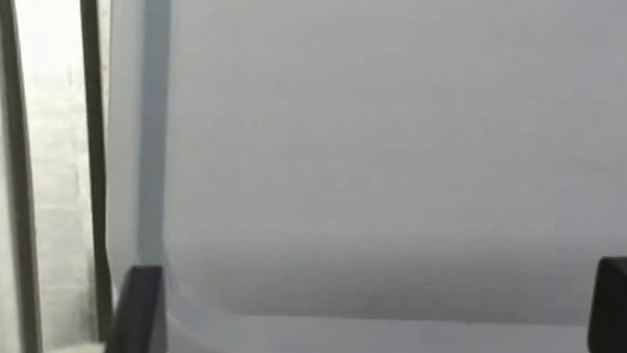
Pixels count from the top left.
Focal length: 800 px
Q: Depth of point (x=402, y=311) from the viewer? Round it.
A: 0.32 meters
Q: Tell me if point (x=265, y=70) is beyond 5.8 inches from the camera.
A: yes
